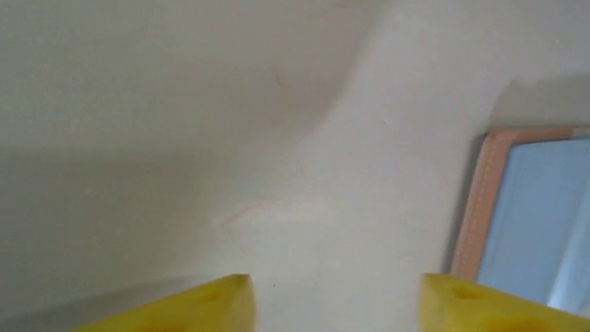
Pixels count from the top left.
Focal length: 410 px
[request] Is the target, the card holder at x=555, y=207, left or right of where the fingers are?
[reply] right
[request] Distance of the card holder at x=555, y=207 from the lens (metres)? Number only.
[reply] 0.168
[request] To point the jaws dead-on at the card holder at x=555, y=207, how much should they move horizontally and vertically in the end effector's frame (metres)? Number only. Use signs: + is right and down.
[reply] (0.093, 0.025)
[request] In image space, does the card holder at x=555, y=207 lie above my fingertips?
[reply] yes
